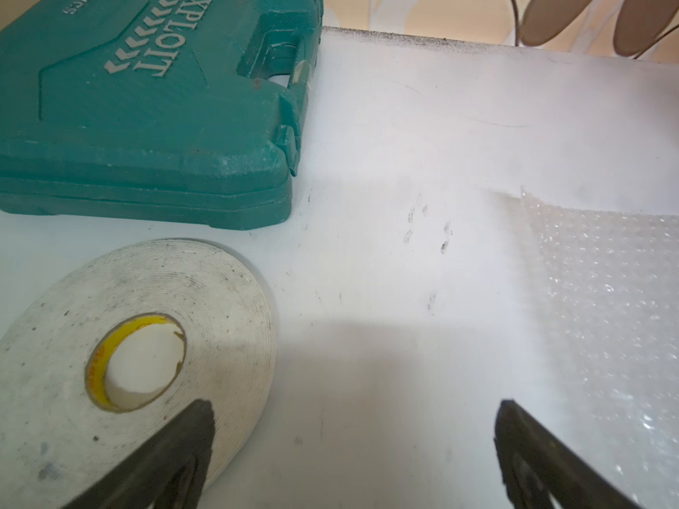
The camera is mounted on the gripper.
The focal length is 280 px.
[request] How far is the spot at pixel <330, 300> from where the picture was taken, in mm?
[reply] ~162mm
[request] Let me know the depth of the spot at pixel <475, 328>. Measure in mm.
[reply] ~156mm
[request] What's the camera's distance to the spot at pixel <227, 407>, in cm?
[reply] ~13.0cm
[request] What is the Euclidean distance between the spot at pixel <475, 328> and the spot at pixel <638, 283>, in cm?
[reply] ~11.8cm
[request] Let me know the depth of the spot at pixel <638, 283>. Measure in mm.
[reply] ~171mm
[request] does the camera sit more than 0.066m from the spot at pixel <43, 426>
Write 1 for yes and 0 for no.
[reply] 1
